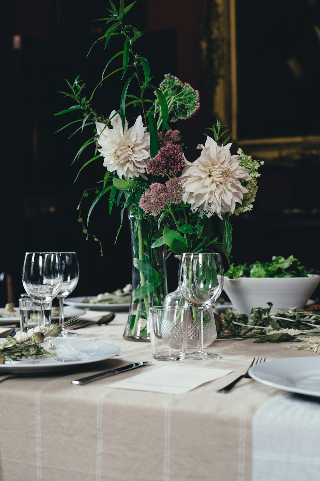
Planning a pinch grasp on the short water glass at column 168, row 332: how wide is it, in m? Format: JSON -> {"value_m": 0.07}
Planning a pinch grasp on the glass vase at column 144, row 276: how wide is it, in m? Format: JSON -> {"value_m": 0.07}
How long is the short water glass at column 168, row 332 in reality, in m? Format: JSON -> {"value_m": 0.10}
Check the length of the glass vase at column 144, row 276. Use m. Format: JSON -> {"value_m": 0.25}
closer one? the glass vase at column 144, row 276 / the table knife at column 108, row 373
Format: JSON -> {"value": "table knife"}
